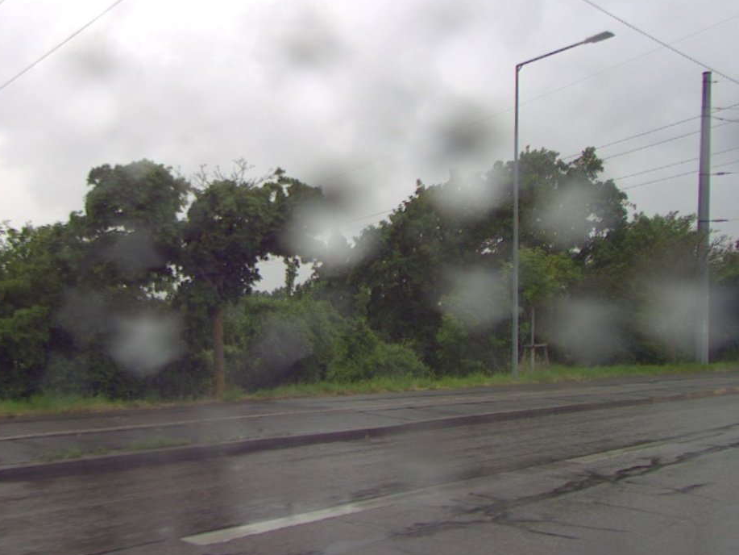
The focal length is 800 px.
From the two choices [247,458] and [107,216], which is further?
[107,216]

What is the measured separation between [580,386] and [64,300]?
13.0 metres

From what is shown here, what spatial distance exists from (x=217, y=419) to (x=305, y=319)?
902cm

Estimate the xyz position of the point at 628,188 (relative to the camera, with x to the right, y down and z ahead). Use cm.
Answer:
(1004, -336, 3527)

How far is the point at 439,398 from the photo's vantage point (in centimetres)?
1628

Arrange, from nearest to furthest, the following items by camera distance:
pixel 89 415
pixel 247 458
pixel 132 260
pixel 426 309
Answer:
pixel 247 458, pixel 89 415, pixel 132 260, pixel 426 309

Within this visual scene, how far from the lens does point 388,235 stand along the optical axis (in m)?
30.3

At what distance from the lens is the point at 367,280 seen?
2991cm

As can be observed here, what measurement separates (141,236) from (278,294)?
780cm

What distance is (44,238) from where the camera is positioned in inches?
542

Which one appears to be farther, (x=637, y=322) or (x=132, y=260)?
(x=637, y=322)

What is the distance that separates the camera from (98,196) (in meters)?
12.9

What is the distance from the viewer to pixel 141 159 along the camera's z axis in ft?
43.7

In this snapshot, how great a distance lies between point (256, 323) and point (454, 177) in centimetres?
1440

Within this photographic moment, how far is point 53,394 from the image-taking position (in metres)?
11.7

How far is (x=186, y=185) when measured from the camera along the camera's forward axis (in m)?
13.8

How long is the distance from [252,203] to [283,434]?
4439mm

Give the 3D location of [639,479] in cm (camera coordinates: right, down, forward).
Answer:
(272, 203, 895)

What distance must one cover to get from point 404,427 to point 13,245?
8.30m

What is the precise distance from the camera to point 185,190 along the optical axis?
13835 mm

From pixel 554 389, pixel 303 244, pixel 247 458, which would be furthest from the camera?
pixel 554 389

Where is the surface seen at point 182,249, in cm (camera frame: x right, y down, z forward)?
(-341, -51, 1444)

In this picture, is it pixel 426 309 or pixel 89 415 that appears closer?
pixel 89 415
